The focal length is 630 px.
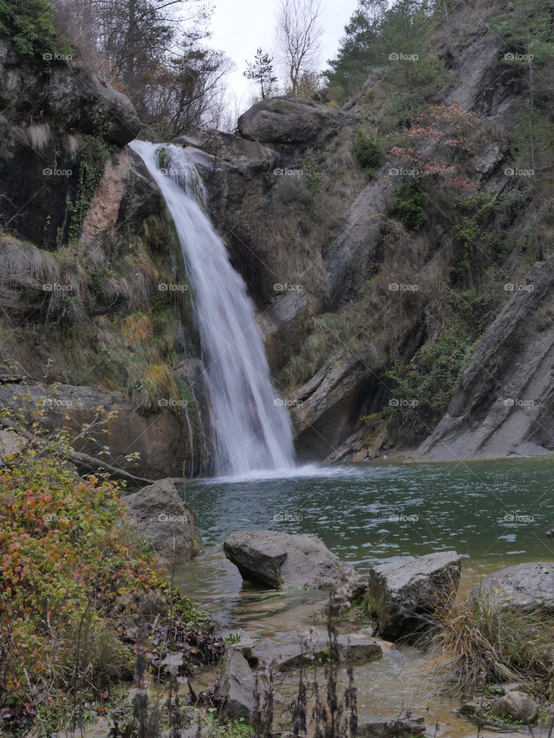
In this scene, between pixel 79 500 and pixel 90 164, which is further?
pixel 90 164

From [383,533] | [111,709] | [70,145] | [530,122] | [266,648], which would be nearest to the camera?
[111,709]

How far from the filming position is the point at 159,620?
187 inches

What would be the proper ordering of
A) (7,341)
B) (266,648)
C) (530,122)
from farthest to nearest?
(530,122) > (7,341) > (266,648)

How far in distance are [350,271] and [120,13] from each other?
13.5 metres

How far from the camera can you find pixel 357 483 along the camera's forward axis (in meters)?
13.7

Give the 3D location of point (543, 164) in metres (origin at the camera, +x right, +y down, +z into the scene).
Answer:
(8.81, -6.77, 20.91)

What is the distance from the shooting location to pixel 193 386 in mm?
16203

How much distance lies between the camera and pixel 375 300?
20.5 m

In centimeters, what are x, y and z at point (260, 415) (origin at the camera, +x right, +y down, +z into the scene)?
(-46, 130, 1770)

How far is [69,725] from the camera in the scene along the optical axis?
313cm

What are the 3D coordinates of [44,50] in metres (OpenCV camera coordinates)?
(-5.51, -7.56, 14.98)

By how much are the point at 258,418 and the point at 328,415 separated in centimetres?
218

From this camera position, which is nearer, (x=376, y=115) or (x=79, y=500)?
(x=79, y=500)

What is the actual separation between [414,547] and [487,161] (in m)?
17.9

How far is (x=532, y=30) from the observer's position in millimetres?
22156

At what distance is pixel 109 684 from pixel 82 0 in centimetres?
2246

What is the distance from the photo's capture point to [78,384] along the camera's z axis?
13914 millimetres

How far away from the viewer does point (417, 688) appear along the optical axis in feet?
13.1

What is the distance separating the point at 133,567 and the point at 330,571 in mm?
3048

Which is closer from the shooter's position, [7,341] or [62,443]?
[62,443]

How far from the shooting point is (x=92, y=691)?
3674 mm

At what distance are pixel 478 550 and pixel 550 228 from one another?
15.1 meters
